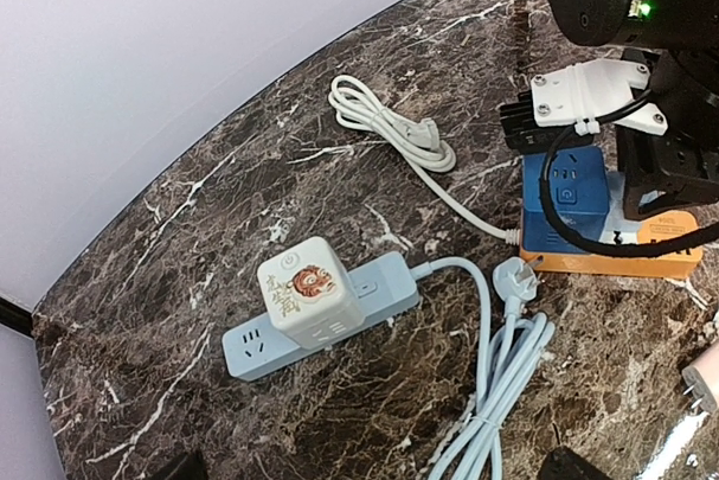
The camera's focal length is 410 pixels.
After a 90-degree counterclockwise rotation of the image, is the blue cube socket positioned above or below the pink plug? below
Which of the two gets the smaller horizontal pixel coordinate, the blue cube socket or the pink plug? the blue cube socket
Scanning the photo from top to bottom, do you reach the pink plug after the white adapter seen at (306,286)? yes
